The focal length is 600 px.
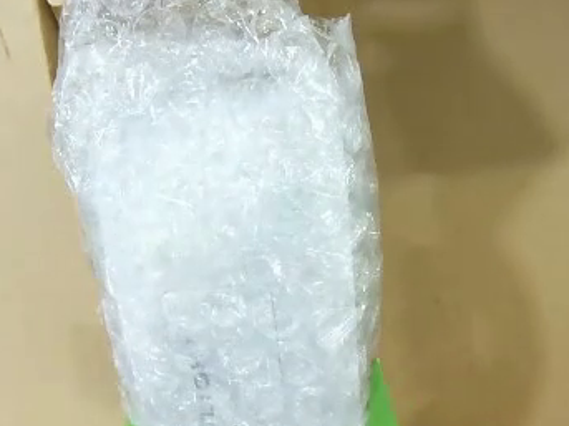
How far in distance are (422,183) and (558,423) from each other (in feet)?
0.423

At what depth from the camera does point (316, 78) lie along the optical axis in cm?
9.7

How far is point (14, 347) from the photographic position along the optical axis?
0.195m

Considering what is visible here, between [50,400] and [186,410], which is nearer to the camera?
[186,410]

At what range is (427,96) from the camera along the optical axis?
0.728ft

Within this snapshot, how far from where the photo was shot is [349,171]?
0.102 meters

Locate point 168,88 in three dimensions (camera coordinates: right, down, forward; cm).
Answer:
(-1.9, -2.1, 9.7)

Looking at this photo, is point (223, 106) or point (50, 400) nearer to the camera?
point (223, 106)

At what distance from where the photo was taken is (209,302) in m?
0.106

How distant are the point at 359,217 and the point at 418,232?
13.5cm

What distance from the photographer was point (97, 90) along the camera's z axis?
3.84 inches

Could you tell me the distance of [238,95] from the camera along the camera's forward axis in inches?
3.83

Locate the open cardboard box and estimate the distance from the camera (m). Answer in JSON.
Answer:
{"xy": [516, 159], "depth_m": 0.222}

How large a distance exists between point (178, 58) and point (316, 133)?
0.026m

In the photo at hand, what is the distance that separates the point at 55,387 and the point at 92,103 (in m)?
0.127

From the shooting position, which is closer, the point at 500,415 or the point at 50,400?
the point at 50,400

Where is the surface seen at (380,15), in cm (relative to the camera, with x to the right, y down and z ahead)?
(3.7, -7.4, 21.7)

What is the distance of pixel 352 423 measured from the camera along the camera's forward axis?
114mm
